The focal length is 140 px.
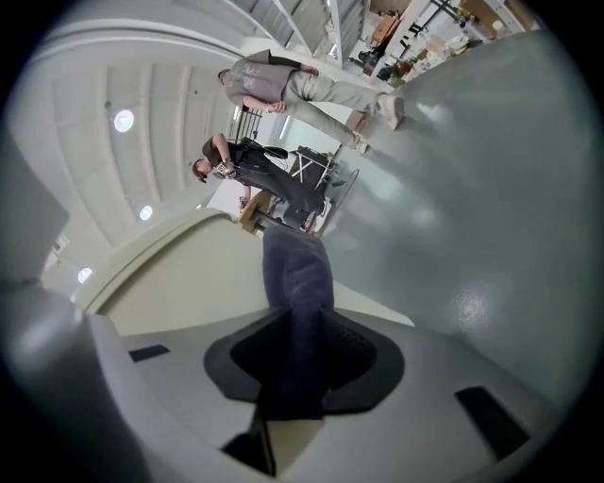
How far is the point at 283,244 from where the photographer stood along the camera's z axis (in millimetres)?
127

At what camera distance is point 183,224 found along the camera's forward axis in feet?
0.396

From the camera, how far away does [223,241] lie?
142 mm

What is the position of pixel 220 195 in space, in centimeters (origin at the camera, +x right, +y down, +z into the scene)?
(-275.1, -136.6, 427.7)

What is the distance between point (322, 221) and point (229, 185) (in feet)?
12.594

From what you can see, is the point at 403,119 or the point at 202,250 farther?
the point at 403,119

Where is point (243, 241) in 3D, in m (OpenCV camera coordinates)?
(-0.067, 0.006, 0.154)

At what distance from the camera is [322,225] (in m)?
1.435

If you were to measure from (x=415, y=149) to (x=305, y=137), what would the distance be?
5.326 m

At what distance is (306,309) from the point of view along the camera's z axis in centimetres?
9.7

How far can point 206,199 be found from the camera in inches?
245.73

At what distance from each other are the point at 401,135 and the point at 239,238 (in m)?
0.914

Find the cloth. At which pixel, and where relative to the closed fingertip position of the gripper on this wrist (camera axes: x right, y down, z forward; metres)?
[295, 274], offset (0.001, -0.023, 0.005)

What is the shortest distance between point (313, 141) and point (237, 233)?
5682 millimetres

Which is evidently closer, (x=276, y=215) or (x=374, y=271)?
(x=374, y=271)

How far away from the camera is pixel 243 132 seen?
13.934ft

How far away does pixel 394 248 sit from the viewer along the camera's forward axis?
0.358 meters

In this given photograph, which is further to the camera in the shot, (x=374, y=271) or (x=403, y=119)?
(x=403, y=119)
